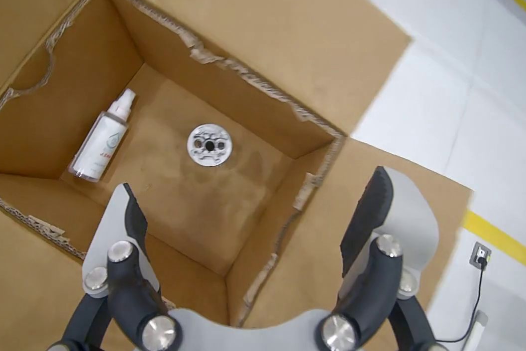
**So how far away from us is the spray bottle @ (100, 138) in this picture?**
Maybe 32.0 cm.

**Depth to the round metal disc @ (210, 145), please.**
The camera is 33.3 cm from the round metal disc @ (210, 145).

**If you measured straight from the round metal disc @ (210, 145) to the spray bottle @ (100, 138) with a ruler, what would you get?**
approx 14.6 cm

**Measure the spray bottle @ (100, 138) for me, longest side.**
Probably 13.7 cm.

